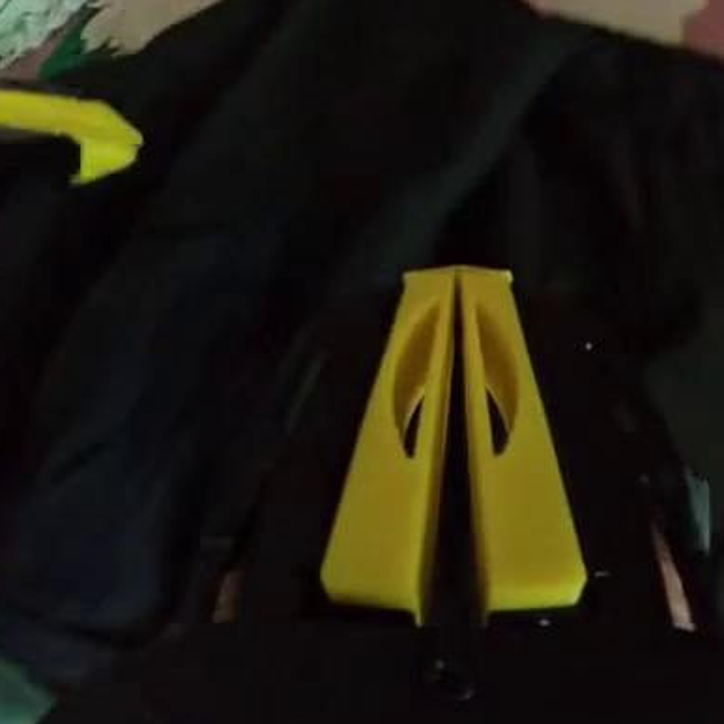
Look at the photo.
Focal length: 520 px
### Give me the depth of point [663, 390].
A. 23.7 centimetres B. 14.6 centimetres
A

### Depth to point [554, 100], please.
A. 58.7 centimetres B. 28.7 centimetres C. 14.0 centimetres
B

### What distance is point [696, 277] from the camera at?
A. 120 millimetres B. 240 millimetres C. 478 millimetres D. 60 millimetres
B

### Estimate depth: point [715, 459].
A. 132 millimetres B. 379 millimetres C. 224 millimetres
C

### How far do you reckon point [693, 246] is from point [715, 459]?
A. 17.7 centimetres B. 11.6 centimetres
B

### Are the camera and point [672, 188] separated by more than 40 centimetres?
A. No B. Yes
A

